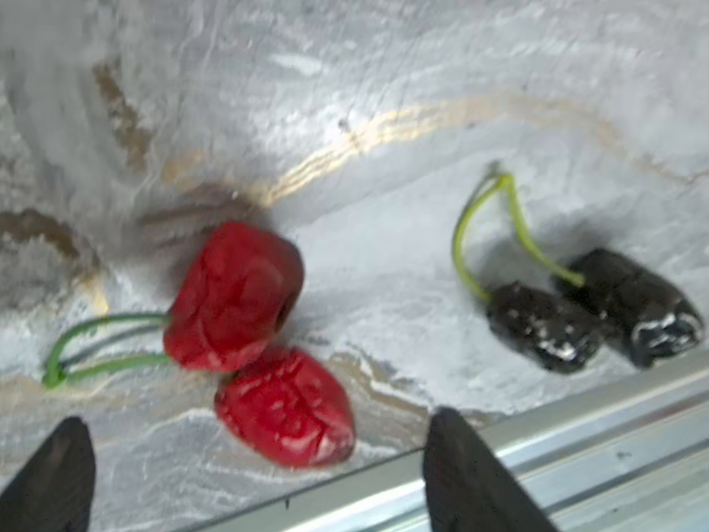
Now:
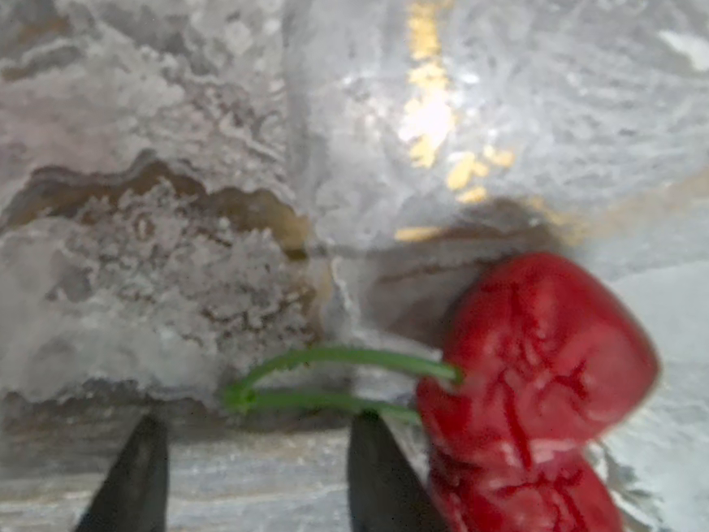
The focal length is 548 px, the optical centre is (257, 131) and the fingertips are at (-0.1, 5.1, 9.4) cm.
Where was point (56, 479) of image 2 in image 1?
out of view
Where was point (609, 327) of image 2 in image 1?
[262, 260]
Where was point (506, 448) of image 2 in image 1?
[211, 357]
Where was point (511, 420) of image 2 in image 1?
[207, 338]
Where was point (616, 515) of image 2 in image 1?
[336, 390]
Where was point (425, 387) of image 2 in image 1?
[173, 324]
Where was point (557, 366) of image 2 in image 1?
[227, 294]
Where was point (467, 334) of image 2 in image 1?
[182, 286]
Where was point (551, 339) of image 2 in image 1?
[223, 277]
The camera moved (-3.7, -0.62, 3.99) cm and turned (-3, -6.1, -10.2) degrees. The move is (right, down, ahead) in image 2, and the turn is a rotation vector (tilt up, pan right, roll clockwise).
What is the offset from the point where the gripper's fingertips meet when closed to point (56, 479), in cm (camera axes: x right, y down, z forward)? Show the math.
Match in image 1: out of view, so can't triangulate
Depth ≈ 9.7 cm
Right of the camera ≈ -3.6 cm
Down from the camera ≈ 5.8 cm
From the fingertips = (right, down, depth) - fingertips = (-3.6, 5.8, 9.7) - (-0.1, 5.1, 9.4) = (-3.5, 0.7, 0.3) cm
Between the fingers? maybe
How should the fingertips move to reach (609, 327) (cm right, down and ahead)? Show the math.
Match in image 1: (262, 260)
Lens distortion: small
Without the rotation = (262, 260) rotated by (3, 6.1, 10.2) degrees = (300, 235)
Shift in x = 300 - 609 = -309 px
Pixels from centre = 300 - 257 = 43 px
Depth = (focal length · move right - pixels from centre · move ahead) / shift = (548 · (-3.7) - 43 · 3.99) / (-309) = (-2027.6 - 171.57) / (-309) = -2199.17 / (-309) = 7.1 cm
Right of the camera = (x - centre x) · depth / focal length = (609 - 257) · 7.1 / 548 = 4.6 cm
Down from the camera = (y - centre y) · depth / focal length = (327 - 131) · 7.1 / 548 = 2.5 cm
From the fingertips = (right, down, depth) - fingertips = (4.6, 2.5, 7.1) - (-0.1, 5.1, 9.4) = (4.7, -2.6, -2.3) cm
Between the fingers? no
